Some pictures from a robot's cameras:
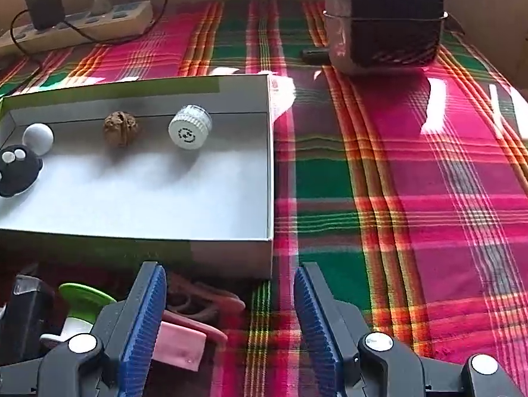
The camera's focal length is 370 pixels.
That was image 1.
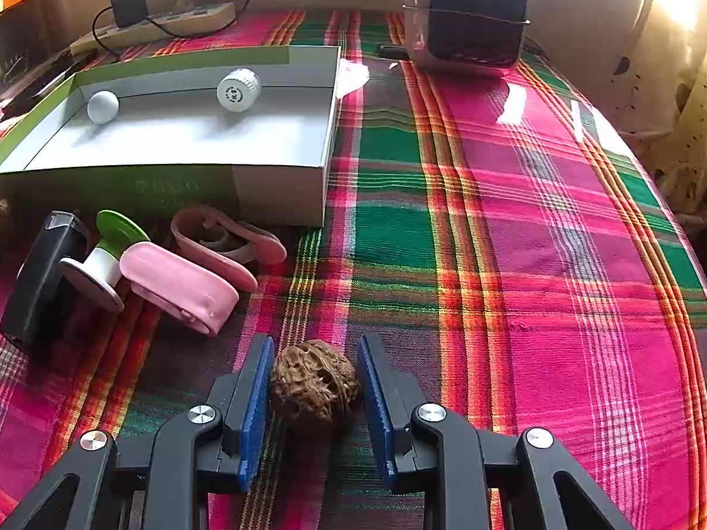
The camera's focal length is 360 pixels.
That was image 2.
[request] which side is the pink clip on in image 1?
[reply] left
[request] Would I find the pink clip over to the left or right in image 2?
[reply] left
